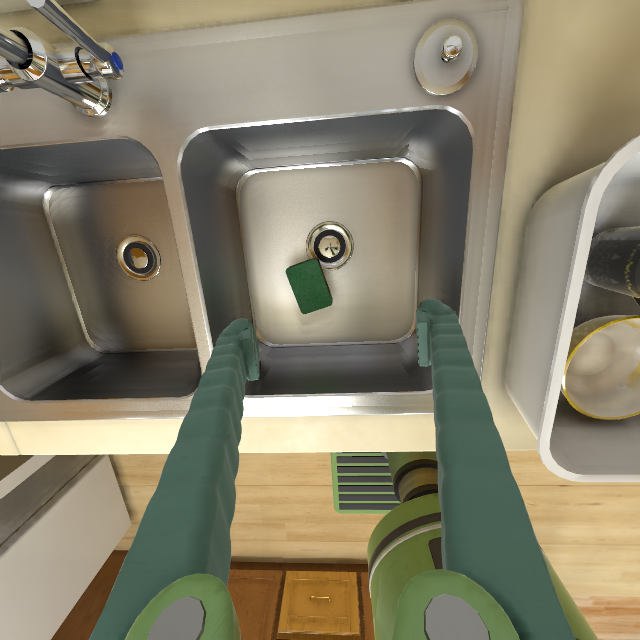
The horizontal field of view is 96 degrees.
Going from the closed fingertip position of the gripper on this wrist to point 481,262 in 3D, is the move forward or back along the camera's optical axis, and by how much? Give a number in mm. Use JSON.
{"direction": "forward", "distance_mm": 143}

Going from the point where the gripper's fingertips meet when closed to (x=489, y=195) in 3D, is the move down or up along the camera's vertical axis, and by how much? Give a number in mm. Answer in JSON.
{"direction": "up", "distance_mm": 163}

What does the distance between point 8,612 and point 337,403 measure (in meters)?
1.77

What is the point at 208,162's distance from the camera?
0.41 meters

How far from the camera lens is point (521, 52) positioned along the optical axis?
31.1 cm

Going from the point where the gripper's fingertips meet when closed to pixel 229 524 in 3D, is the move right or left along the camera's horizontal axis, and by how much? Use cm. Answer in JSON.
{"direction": "left", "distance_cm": 4.2}

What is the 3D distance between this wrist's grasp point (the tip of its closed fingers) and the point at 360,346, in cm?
37.1

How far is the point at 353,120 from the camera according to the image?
34.8cm

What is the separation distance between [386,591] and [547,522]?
1.85m

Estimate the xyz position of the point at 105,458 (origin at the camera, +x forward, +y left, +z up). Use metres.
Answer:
(1.630, 1.218, -0.787)

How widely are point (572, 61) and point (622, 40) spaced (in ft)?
0.16

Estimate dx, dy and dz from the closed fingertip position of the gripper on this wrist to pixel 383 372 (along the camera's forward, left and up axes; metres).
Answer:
(0.263, -0.098, -0.080)

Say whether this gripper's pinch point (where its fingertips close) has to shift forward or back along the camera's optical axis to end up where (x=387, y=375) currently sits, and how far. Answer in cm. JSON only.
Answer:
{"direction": "forward", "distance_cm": 25.4}

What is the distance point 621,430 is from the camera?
0.38 meters

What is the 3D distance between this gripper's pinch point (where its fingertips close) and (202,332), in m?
0.27

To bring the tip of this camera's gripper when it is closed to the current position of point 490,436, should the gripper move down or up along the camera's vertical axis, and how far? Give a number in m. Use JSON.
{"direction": "down", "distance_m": 0.024}

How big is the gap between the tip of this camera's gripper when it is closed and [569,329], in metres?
0.23

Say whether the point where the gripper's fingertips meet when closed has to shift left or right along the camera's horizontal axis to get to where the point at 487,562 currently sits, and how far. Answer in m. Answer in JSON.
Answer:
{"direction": "right", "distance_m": 0.020}

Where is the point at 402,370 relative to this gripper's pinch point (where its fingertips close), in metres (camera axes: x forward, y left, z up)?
(0.265, -0.131, -0.077)

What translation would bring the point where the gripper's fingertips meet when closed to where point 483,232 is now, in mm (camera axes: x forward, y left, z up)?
(132, -196, 122)
